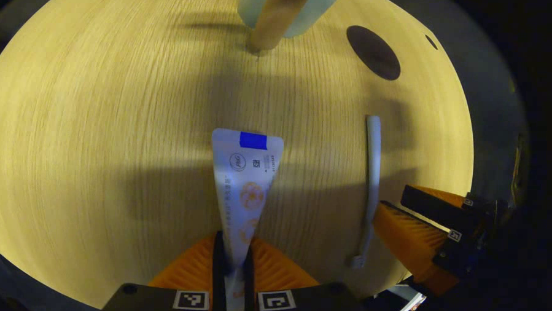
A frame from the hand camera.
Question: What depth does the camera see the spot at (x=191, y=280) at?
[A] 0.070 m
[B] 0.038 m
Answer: A

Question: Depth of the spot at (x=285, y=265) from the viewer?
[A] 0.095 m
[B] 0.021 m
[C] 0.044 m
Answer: A

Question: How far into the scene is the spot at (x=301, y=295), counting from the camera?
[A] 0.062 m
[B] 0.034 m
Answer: A

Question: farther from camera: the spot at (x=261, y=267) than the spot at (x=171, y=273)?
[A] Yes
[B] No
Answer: A

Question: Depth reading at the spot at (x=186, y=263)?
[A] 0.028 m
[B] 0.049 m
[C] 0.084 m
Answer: C

